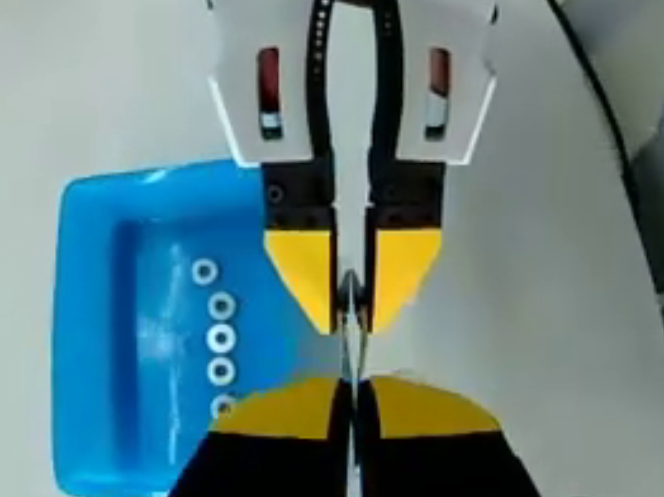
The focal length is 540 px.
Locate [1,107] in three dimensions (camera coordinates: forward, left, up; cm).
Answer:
(35.1, 26.0, 9.6)

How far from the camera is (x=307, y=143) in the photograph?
0.505ft

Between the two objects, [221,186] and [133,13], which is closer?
[221,186]

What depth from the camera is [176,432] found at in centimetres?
27.1

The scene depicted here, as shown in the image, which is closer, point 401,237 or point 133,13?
point 401,237

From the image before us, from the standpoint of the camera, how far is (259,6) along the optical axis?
135mm

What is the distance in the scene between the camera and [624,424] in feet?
0.832

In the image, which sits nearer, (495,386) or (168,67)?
(495,386)

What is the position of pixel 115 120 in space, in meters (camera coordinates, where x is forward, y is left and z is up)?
(0.338, 0.149, 0.082)

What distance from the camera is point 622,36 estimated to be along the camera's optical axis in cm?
31.7

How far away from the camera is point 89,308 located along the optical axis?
0.274 m

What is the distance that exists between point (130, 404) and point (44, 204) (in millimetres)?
146

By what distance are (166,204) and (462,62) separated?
19.7cm

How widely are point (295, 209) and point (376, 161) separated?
2.9 cm

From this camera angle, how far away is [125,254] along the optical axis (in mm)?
305

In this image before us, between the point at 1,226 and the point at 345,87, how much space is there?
0.256 m

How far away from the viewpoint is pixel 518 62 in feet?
1.075
